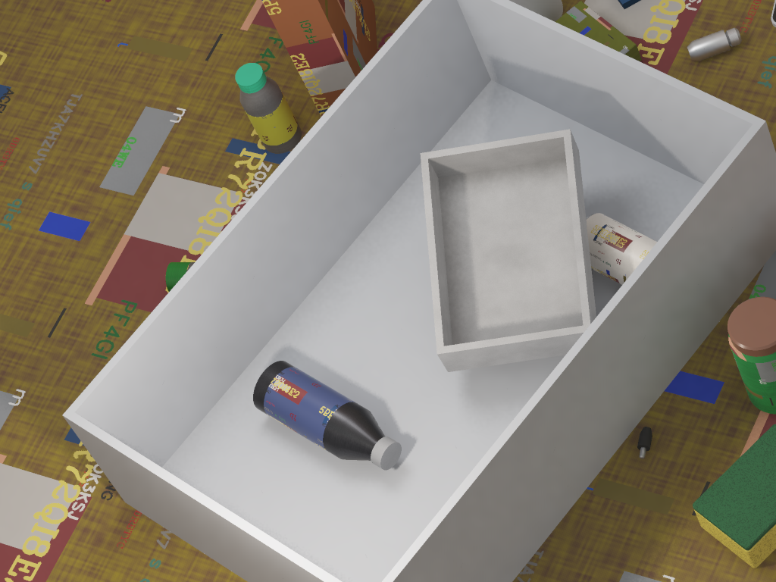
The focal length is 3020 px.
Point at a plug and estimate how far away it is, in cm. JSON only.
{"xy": [714, 44], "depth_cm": 308.9}
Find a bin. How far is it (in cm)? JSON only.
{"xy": [508, 250], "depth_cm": 297.0}
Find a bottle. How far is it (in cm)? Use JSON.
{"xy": [267, 109], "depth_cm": 314.1}
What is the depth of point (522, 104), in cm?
313.9
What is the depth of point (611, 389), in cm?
281.9
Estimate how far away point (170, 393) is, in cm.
297.6
